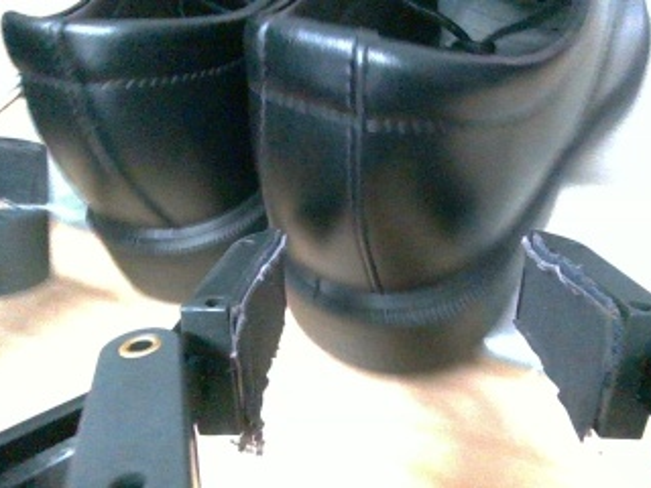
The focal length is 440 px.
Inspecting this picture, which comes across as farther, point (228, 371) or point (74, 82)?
point (74, 82)

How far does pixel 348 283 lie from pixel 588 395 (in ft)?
0.228

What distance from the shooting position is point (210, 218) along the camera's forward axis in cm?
15.5

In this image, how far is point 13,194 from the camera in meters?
0.161

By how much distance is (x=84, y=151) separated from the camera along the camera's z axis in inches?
5.33

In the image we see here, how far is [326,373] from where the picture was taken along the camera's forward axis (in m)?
0.154

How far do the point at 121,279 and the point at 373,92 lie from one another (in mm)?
157

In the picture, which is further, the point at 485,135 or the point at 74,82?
the point at 74,82

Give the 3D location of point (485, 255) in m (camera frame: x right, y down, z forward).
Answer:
(0.047, 0.003, 0.125)

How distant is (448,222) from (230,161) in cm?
7.5

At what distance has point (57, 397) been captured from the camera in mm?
176

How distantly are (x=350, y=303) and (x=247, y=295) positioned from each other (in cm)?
6.0

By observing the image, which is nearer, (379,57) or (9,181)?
(379,57)

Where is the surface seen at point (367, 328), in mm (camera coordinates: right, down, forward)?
(13, 25, 131)

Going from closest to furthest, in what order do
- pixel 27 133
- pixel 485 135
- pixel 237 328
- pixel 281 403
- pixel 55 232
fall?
1. pixel 237 328
2. pixel 485 135
3. pixel 281 403
4. pixel 55 232
5. pixel 27 133

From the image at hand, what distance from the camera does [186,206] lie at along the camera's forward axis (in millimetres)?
150

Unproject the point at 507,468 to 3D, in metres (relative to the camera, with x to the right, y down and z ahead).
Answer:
(0.053, 0.065, 0.123)

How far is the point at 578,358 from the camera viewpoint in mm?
73

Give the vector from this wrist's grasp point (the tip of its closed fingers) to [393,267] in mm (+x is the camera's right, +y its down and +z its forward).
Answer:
(1, 0, 8)

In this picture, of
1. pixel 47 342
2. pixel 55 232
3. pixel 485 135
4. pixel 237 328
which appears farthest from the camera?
pixel 55 232

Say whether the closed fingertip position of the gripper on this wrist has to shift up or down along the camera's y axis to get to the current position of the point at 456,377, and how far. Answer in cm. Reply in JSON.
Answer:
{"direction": "down", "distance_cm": 3.7}

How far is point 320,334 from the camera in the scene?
0.147 meters

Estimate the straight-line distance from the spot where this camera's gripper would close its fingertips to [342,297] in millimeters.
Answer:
25

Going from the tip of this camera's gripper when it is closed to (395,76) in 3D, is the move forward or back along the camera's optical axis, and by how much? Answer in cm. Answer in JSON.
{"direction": "back", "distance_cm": 3.1}

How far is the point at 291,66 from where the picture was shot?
3.93 inches

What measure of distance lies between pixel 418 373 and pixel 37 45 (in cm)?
14.2

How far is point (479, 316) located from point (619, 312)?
67 millimetres
